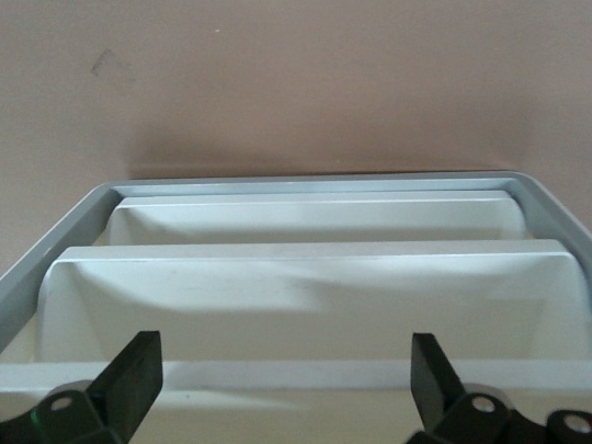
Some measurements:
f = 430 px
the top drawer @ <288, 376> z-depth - 15.0 centimetres
